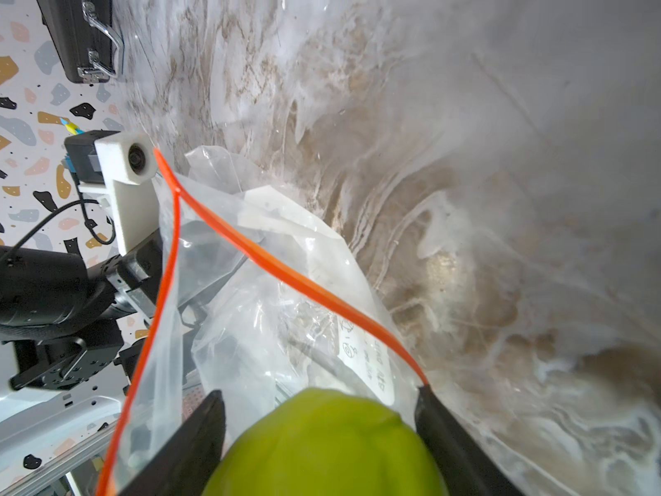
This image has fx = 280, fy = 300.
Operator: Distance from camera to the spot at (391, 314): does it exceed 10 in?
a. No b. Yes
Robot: a
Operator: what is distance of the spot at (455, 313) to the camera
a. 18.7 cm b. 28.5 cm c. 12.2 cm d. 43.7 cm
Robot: c
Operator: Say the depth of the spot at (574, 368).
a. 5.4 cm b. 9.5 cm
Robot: b
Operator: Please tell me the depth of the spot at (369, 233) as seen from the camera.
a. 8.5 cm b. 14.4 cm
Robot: b
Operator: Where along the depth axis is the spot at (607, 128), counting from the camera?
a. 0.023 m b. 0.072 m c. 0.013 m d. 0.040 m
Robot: b
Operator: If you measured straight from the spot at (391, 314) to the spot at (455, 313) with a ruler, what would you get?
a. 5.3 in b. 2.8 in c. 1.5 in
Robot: c
